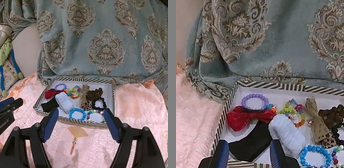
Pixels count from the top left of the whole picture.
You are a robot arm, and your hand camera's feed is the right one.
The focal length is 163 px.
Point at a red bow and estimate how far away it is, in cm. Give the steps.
Position in the image: (242, 119)
Endpoints: (227, 122), (274, 108)
Span in the image = √((274 - 227)² + (122 - 108)²) = 49 px
Real span ≈ 11.1 cm
Depth = focal length · real span / span in the image = 163 · 11.1 / 49 = 36.9 cm
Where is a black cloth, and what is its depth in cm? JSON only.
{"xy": [252, 143], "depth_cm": 29.7}
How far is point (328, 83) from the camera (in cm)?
43.1
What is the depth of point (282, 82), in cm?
44.1
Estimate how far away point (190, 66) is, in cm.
46.0
